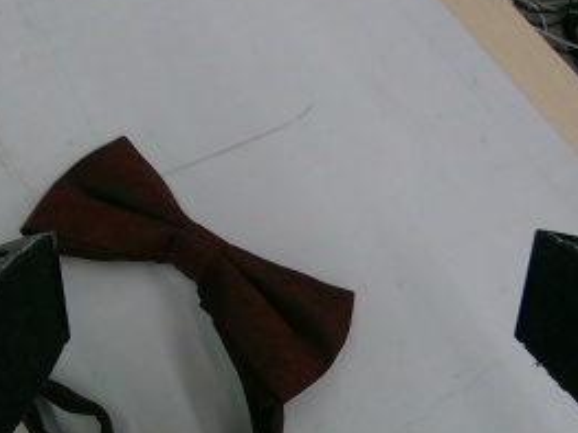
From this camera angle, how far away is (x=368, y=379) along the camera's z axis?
17.7cm

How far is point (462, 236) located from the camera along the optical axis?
214mm

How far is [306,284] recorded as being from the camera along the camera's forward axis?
176 millimetres

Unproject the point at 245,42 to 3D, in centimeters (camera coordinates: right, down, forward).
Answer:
(-2.2, -8.5, 23.5)

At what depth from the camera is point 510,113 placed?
0.827 ft

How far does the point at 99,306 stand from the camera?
0.17 m

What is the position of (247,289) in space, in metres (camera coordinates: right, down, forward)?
(-0.014, 0.024, 0.160)

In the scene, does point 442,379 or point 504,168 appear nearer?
point 442,379

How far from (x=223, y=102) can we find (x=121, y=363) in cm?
12.1

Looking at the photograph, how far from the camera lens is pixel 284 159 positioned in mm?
211

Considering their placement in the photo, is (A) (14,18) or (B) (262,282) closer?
(B) (262,282)

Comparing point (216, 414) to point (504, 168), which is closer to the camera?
point (216, 414)

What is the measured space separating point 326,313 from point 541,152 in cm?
14.6

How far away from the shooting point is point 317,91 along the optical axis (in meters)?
0.23

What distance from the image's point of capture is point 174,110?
0.685 ft

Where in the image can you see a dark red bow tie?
(214,269)

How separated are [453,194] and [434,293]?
0.163ft

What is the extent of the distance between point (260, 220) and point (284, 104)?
6.1 centimetres
